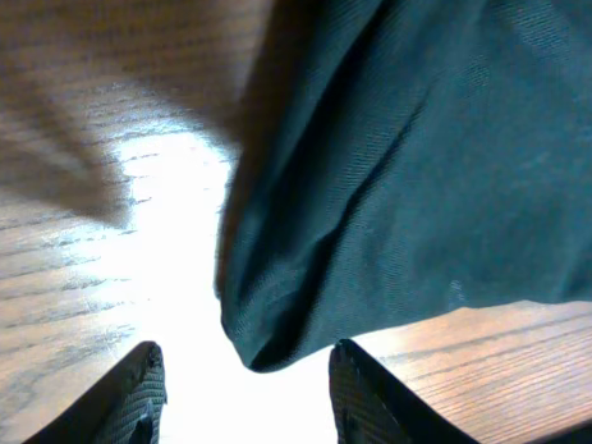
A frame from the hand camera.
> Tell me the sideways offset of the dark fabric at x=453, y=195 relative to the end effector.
6.9 centimetres to the right
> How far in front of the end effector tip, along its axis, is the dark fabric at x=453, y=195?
5.5 centimetres
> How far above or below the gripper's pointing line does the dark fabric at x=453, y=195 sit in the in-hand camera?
1.8 centimetres up
